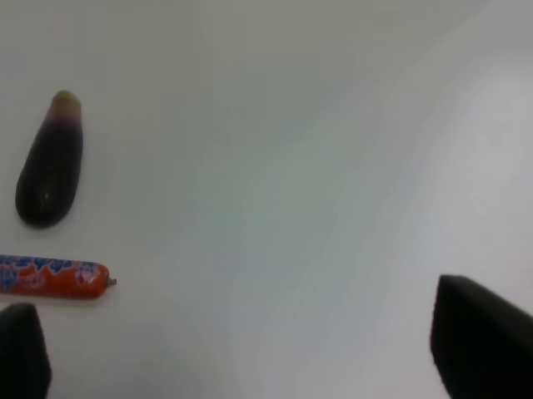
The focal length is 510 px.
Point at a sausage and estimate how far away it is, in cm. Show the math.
Pixel: (25, 274)
Edge pixels: (56, 296), (59, 259)
Apparent size = sqrt((59 - 56)^2 + (296 - 259)^2) = 37 px
Actual size: about 2.7 cm
Distance = focal length * actual size / apparent size = 510 * 2.7 / 37 = 37.2 cm
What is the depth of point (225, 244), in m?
0.421
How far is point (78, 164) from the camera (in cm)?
46.0
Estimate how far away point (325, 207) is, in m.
0.441
